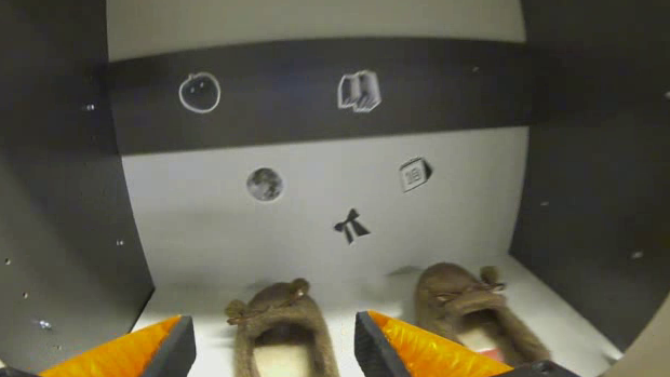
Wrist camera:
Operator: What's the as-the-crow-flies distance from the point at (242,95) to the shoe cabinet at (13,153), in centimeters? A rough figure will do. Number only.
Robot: 23
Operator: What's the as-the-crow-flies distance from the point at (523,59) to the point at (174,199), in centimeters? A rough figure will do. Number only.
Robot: 47
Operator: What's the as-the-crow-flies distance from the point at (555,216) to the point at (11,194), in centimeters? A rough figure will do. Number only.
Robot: 52
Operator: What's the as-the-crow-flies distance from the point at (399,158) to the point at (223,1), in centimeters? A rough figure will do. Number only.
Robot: 27
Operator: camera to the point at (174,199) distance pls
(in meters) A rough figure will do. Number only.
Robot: 0.35
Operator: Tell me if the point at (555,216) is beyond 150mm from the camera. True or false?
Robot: true
